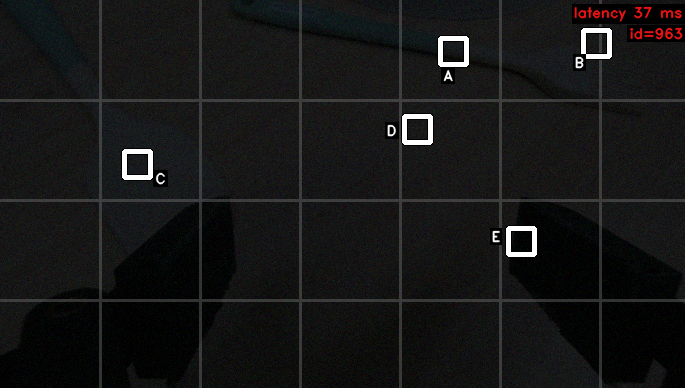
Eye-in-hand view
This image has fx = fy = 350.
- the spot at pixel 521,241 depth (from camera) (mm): 93
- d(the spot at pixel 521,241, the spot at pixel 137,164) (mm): 137
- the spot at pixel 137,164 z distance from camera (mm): 137
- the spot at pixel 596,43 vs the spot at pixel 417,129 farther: spot at pixel 596,43
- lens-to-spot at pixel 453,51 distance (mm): 169
